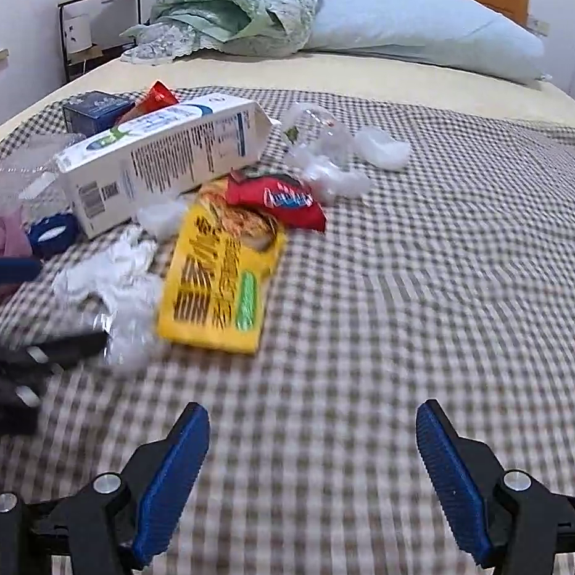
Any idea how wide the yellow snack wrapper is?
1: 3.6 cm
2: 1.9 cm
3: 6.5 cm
3: 6.5 cm
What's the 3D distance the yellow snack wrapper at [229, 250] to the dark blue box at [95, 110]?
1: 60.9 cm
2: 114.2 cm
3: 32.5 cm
3: 32.5 cm
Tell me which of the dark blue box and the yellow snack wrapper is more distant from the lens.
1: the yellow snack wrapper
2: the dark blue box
2: the dark blue box
